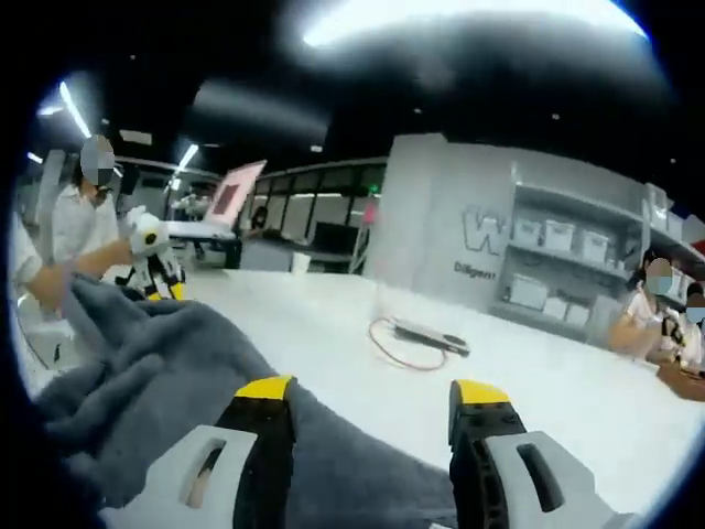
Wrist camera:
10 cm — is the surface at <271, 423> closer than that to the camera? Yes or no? yes
